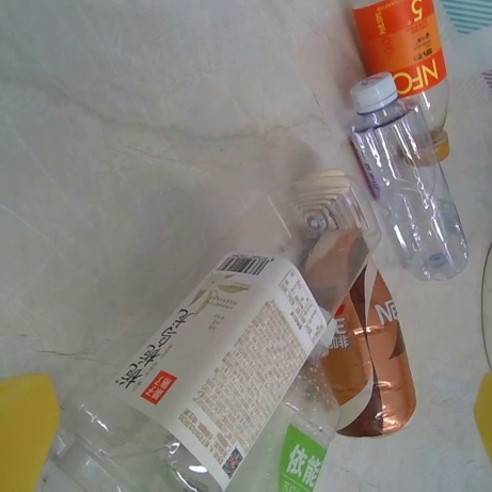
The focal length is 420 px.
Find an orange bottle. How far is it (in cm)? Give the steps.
Pixel: (367, 369)
Opposite edges: (349, 292), (382, 435)
Size in pixels = sqrt((382 - 349)^2 + (435 - 292)^2) = 147 px
Actual size: about 8.4 cm
Depth = focal length * actual size / size in pixels = 420 * 8.4 / 147 = 24.0 cm
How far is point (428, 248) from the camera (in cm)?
35.9
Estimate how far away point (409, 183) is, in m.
0.32
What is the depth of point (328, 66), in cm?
32.2
